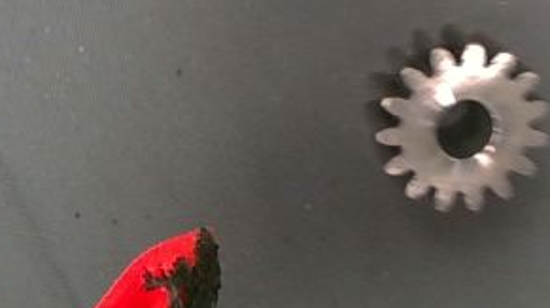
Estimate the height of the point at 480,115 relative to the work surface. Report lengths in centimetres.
1.7 cm
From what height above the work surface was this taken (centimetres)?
18.4 cm
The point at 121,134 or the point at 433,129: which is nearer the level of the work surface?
The point at 121,134
